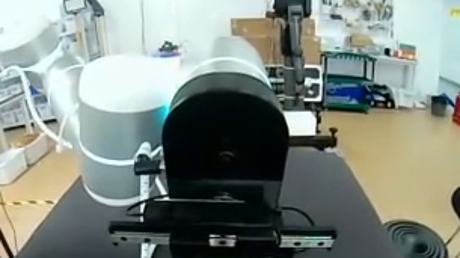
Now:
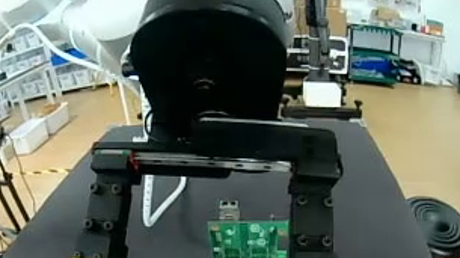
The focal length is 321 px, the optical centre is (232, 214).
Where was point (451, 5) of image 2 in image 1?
[423, 28]
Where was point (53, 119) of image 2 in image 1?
[32, 150]
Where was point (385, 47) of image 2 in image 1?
[358, 73]
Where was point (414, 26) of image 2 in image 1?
[387, 51]
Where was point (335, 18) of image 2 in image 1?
[310, 47]
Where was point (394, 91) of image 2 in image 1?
[368, 116]
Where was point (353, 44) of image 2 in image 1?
[327, 72]
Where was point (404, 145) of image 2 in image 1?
[380, 170]
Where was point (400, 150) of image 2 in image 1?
[375, 174]
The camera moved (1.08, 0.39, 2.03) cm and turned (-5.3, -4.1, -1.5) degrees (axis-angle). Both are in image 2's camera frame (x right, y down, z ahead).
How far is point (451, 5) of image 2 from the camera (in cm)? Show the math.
Match in image 1: (423, 28)
Lens distortion: too large to triangulate
Depth by eye ≈ 289.1 cm
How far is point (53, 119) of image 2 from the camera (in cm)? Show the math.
Match in image 1: (32, 150)
Lens distortion: too large to triangulate
Depth by eye ≈ 297.1 cm
